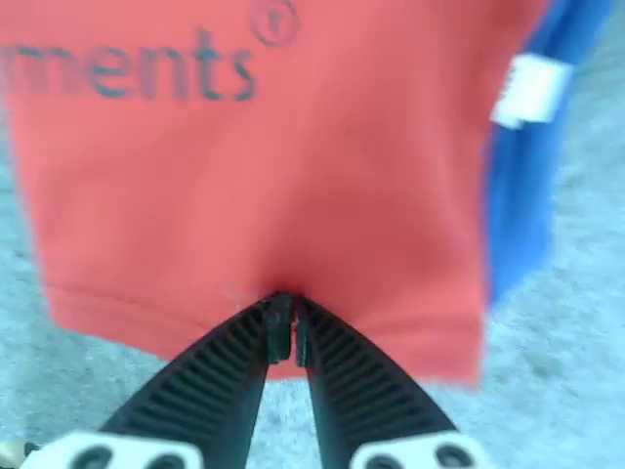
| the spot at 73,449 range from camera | 7.0 centimetres |
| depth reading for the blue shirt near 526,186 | 16.7 centimetres |
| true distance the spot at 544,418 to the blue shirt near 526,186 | 12.4 centimetres |
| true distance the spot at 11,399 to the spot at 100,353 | 6.2 centimetres |
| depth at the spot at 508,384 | 21.0 centimetres |
